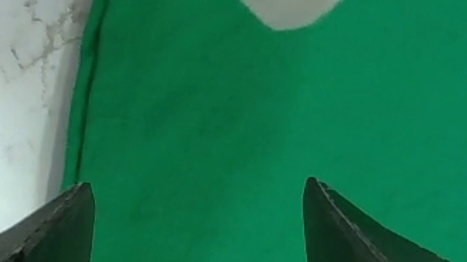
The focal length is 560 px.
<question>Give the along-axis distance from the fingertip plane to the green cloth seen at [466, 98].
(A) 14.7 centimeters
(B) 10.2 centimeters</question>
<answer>(B)</answer>
